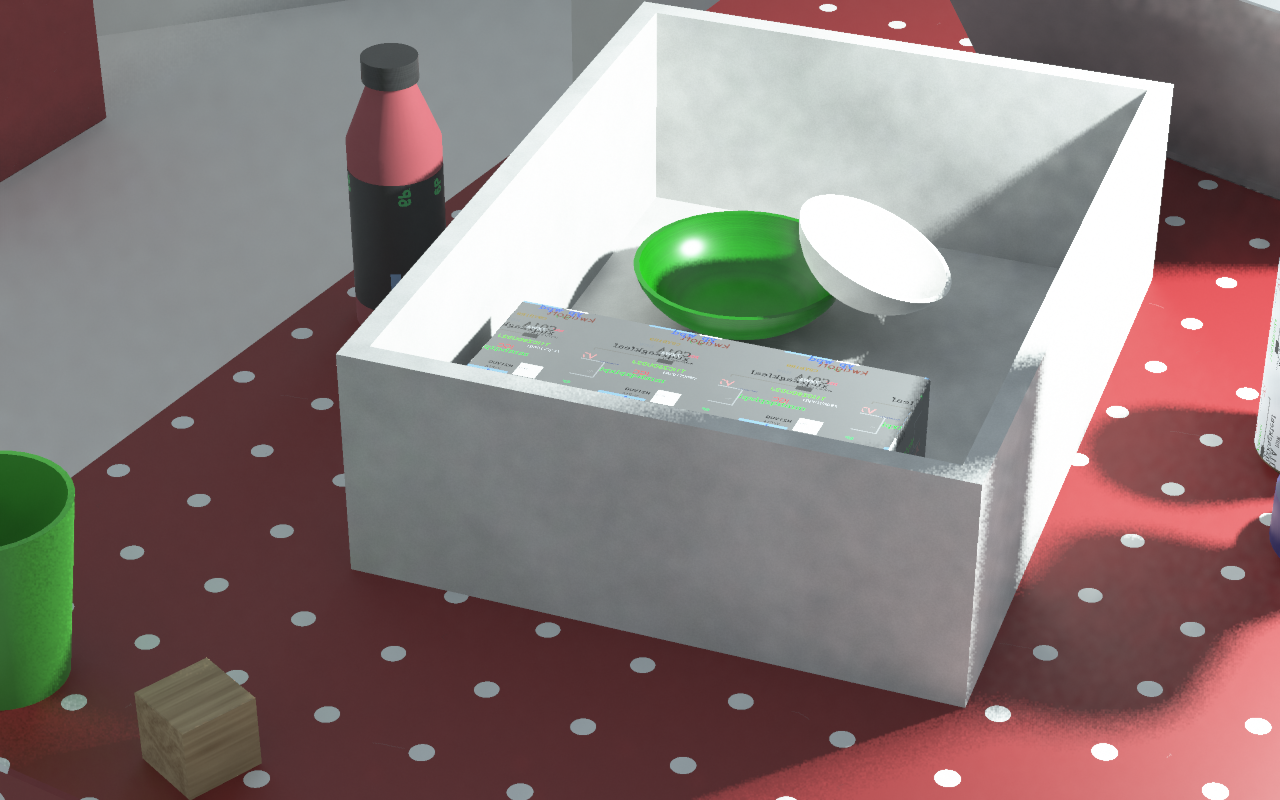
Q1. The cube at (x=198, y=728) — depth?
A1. about 3.9 feet

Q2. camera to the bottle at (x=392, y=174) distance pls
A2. about 4.8 feet

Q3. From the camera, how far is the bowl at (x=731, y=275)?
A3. about 5.1 feet

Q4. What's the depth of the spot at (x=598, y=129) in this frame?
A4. about 5.0 feet

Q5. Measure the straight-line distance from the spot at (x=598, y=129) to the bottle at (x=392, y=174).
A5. about 0.4 feet

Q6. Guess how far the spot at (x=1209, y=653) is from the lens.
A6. about 4.2 feet

